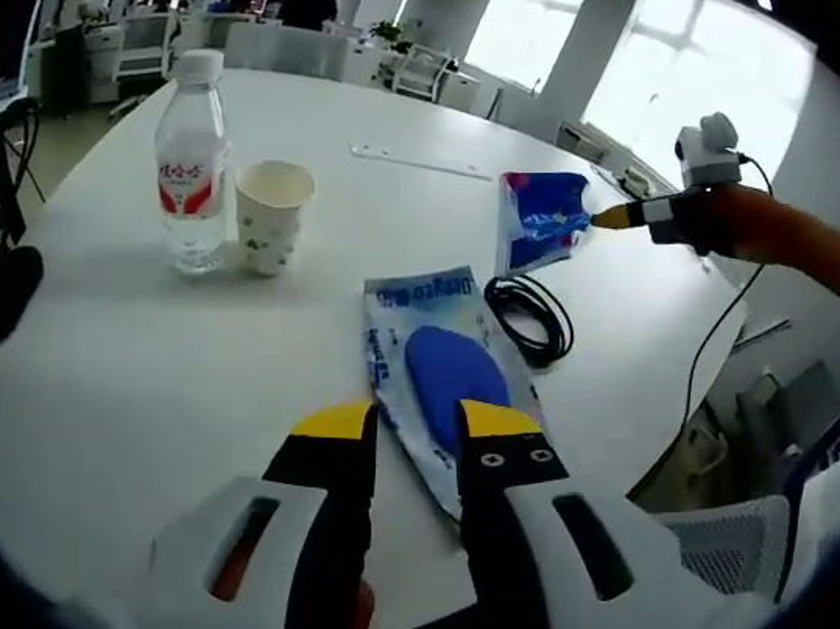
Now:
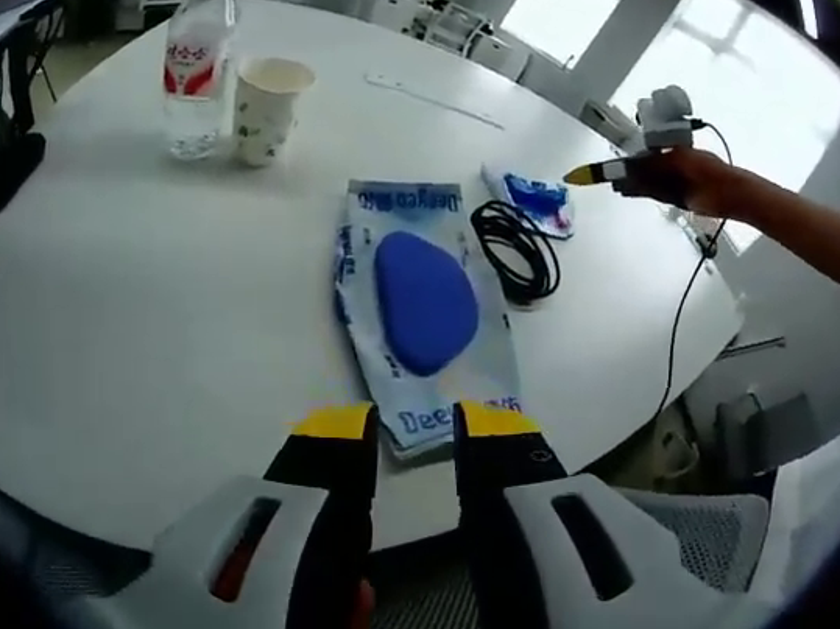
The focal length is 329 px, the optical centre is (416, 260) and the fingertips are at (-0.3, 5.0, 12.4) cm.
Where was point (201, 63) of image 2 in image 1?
[198, 181]
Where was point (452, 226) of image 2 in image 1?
[470, 309]
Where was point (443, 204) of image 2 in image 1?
[458, 289]
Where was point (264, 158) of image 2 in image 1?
[276, 267]
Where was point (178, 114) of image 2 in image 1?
[179, 229]
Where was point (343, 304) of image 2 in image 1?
[387, 411]
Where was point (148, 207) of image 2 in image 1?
[167, 333]
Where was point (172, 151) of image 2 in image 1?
[177, 266]
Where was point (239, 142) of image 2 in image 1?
[248, 253]
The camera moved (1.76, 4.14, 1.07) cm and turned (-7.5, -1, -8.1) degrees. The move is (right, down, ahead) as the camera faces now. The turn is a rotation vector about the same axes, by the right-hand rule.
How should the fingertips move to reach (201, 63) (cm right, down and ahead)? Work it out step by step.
Same point in image 1: (198, 181)
Lens distortion: too large to triangulate
Estimated depth: about 16.1 cm
Right of the camera: about -14.9 cm
Down from the camera: about -13.7 cm
Offset = (right, down, depth) - fingertips = (-14.9, -13.7, 16.1) - (-0.3, 5.0, 12.4) = (-14.6, -18.7, 3.7) cm
Between the fingers? no
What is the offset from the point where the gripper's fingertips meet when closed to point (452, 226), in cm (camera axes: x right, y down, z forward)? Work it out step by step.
Same point in image 1: (470, 309)
Lens distortion: small
With the camera's turn undone = (470, 309) rotated by (7.5, 1, 8.1) degrees = (471, 273)
Disparity in y = 273 - 226 = 47 px
Pixels from centre = 273 - 260 = 13 px
Depth = (focal length * move down - pixels from centre * move ahead) / disparity = (329 * 4.14 - 13 * 1.07) / 47 = (1362.06 - 13.91) / 47 = 1348.15 / 47 = 28.7 cm
Right of the camera = (x - centre x) * depth / focal length = (452 - 416) * 28.7 / 329 = 3.1 cm
Down from the camera = (y - centre y) * depth / focal length = (226 - 260) * 28.7 / 329 = -3.0 cm
Offset = (right, down, depth) - fingertips = (3.1, -3.0, 28.7) - (-0.3, 5.0, 12.4) = (3.4, -8.0, 16.3) cm
Between the fingers? no
